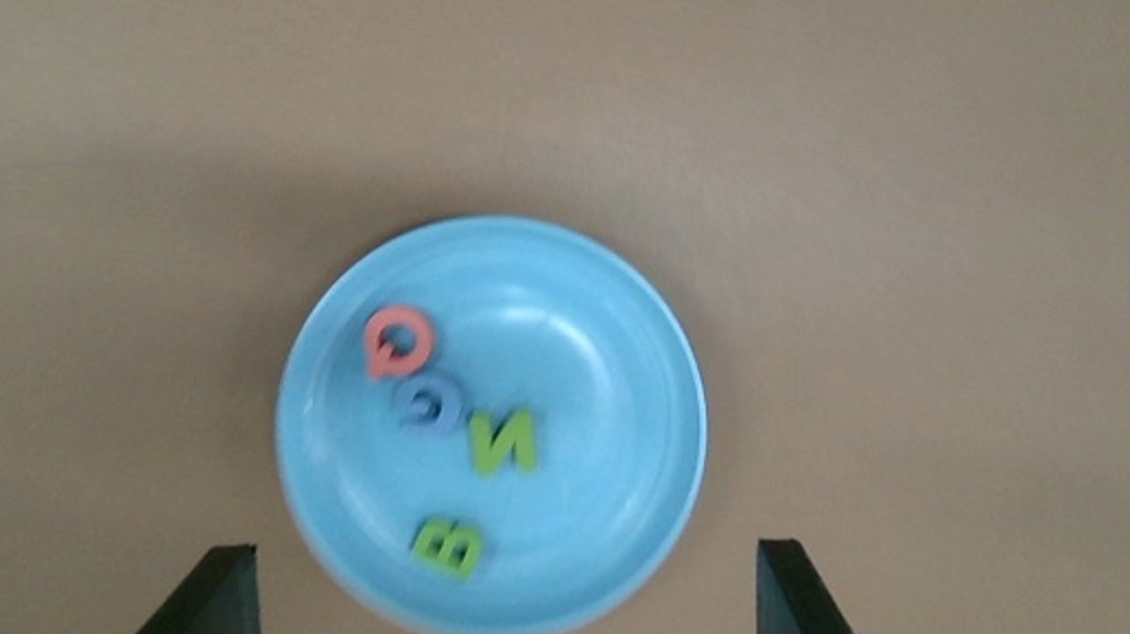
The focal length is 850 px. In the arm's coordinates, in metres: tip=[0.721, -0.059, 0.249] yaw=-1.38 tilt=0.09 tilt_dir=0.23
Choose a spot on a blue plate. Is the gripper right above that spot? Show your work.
Blue plate: pixel (554, 333)
Going straight down, the gripper lands at: (537, 358)
Offset right in the image ≈ 0.008 m
Offset up in the image ≈ 0.012 m
Image right, in the arm's axes = (cos(yaw), sin(yaw)) = (cos(-1.38), sin(-1.38)) = (0.190, -0.982)
Image up, in the arm's axes = (-sin(yaw), cos(yaw)) = (0.982, 0.190)
Move = offset right × image right + offset up × image up = 0.008 × (0.190, -0.982) + 0.012 × (0.982, 0.190) = (0.013, -0.006) m
New position = tip + move = (0.721, -0.059) + (0.013, -0.006) = (0.734, -0.065) m
Distance to move = √(0.013² + (-0.006)²) = 0.014 m
Lined up (within 0.02 m)? 0.014 < 0.02, so yes
